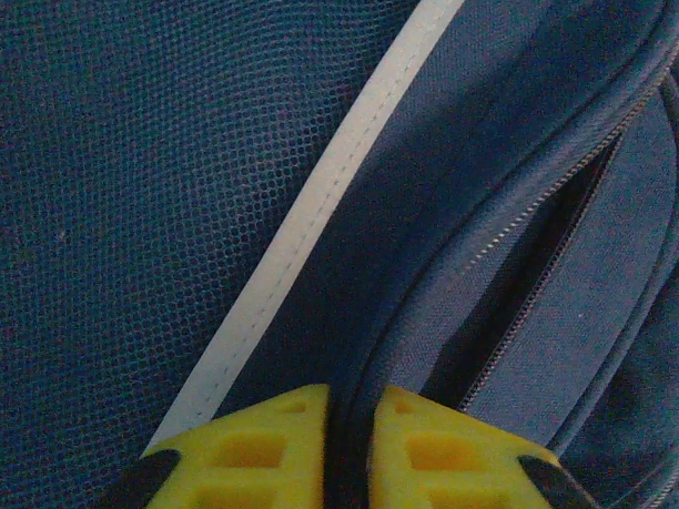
Which lies at a shorter distance from the camera: the spot at (x=447, y=10) or the spot at (x=338, y=441)? Answer: I'd say the spot at (x=338, y=441).
What's the camera depth reading for the backpack @ (x=154, y=151)? Answer: 0.095 m.
how far away is the spot at (x=414, y=154) from the camera in this shot Answer: The spot at (x=414, y=154) sits about 0.101 m away.
What's the 3D distance the spot at (x=176, y=138) to the backpack @ (x=154, y=151)? Answer: They're about 0.006 m apart.
i need the depth for the spot at (x=496, y=75) Answer: It's 0.105 m away.
How far apart are the spot at (x=332, y=29) and the spot at (x=338, y=441) in real space, point to point? Answer: About 0.090 m apart.
what depth is the spot at (x=195, y=301) at Answer: The camera is 0.094 m from the spot at (x=195, y=301).
Under 0.2 m from the camera, the spot at (x=176, y=138)? Yes or no? Answer: Yes.
